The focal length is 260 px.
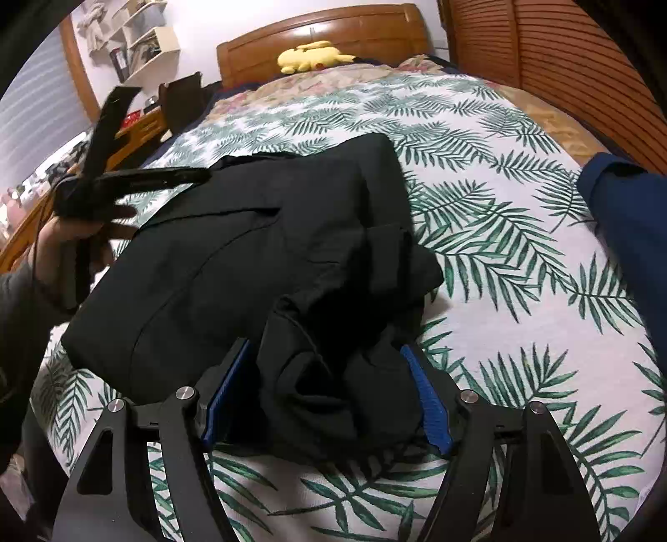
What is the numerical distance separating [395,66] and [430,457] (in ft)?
5.635

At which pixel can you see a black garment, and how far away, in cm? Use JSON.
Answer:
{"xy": [259, 233], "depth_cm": 15.8}

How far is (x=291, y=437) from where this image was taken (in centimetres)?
8.6

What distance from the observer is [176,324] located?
5.10 inches

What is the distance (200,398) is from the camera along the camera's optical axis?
0.071 m

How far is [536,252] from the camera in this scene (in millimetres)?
156

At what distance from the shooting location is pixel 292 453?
92 mm

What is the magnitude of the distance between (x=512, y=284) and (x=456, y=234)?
6.8 centimetres

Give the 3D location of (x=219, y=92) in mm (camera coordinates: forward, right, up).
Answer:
(1329, -746, 1282)

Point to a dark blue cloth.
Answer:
(625,217)

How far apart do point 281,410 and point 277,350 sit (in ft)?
0.079

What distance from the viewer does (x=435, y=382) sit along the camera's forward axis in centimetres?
8.1

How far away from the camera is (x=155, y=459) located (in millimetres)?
106

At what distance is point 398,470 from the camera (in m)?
0.088

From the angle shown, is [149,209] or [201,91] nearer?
[149,209]

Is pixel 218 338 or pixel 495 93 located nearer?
pixel 218 338

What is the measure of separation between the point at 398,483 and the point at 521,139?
415 mm

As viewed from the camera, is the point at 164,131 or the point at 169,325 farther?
the point at 164,131

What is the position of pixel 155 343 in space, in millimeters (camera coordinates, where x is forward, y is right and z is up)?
(125, -102, -40)
